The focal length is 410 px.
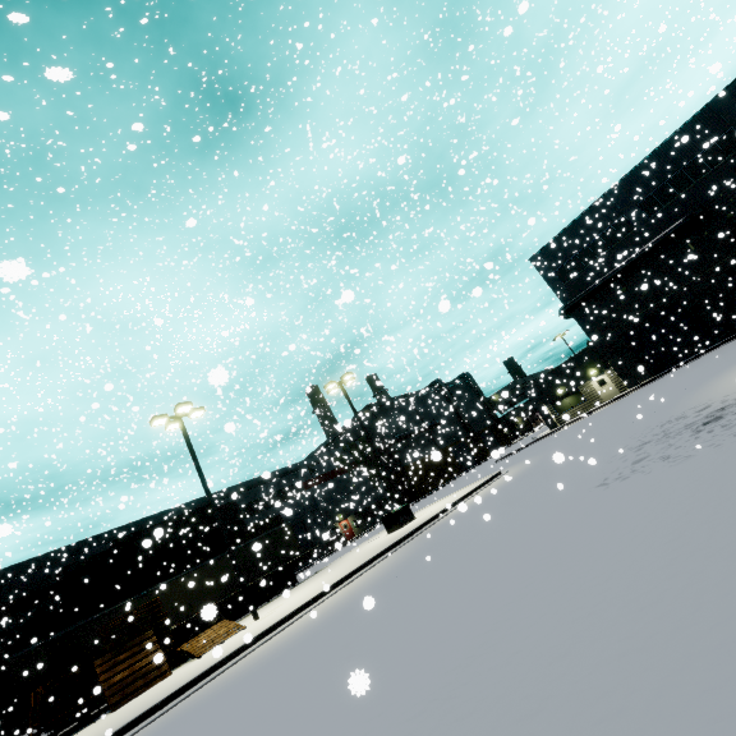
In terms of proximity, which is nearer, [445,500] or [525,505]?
[525,505]

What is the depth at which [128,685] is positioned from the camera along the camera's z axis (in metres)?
14.0

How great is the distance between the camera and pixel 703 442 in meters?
7.45

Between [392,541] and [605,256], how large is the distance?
103 feet

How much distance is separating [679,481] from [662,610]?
3671mm

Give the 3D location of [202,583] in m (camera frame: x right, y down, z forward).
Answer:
(-9.71, 12.68, 23.78)

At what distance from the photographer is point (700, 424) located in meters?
8.96

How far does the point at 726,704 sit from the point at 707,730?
199 mm

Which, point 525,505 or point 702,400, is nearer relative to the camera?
point 525,505

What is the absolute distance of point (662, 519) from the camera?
505 centimetres

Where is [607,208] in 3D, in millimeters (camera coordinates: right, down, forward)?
(20455, -13510, 35148)

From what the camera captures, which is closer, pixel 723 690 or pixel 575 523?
pixel 723 690

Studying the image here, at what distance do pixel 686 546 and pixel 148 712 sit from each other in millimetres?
12669

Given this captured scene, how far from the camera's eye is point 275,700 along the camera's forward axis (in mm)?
6319

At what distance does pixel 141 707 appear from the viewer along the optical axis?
11.1 metres

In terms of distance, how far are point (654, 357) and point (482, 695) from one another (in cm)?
3871

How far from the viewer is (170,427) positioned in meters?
20.2

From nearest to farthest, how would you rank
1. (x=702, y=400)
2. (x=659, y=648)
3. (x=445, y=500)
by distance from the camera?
(x=659, y=648) → (x=702, y=400) → (x=445, y=500)

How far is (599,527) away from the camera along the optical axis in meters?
6.01

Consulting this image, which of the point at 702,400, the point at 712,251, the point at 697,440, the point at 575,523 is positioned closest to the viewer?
the point at 575,523

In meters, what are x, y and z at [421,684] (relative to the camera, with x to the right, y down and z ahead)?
(0.56, 3.34, 4.25)

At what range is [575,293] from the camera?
3762 centimetres

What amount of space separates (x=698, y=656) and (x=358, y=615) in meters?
7.70
